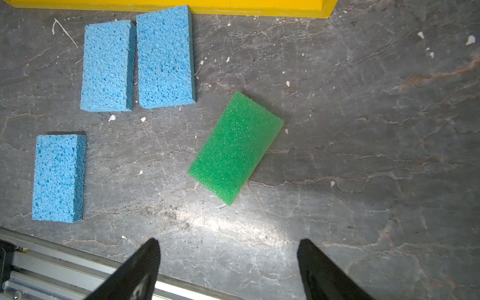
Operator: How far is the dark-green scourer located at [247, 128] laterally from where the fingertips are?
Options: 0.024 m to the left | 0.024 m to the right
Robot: 0.024 m to the right
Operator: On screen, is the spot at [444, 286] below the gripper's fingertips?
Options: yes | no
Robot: yes
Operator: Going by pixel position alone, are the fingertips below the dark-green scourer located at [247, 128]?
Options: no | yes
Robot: yes
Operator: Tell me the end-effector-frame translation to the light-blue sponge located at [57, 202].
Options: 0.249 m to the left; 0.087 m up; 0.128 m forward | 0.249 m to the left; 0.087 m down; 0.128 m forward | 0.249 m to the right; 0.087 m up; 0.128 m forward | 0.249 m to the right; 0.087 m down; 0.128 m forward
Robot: 0.249 m to the left; 0.087 m down; 0.128 m forward
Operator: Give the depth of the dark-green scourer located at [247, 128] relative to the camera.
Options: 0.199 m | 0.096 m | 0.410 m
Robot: 0.199 m
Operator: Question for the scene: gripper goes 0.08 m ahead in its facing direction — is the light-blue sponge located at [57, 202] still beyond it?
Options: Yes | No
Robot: Yes
